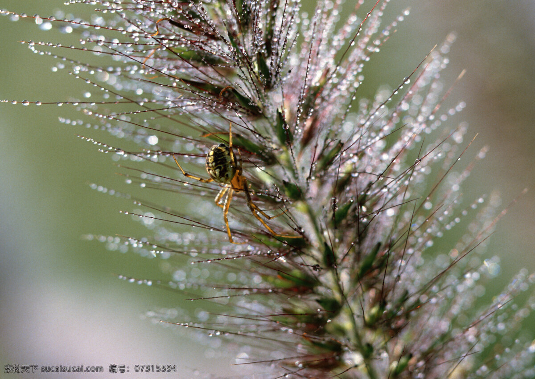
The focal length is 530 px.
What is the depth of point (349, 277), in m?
0.061
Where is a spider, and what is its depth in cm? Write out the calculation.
Location: (230, 181)
Endpoints: (209, 151), (281, 237)
Size in the image = √((281 − 209)² + (237 − 151)²) = 112 px
Real size ≈ 1.2 cm
Distance from the camera = focal length × real size / size in the image = 530 × 1.2 / 112 = 5.7 cm
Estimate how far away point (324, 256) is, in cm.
5.8
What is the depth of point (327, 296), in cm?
5.9
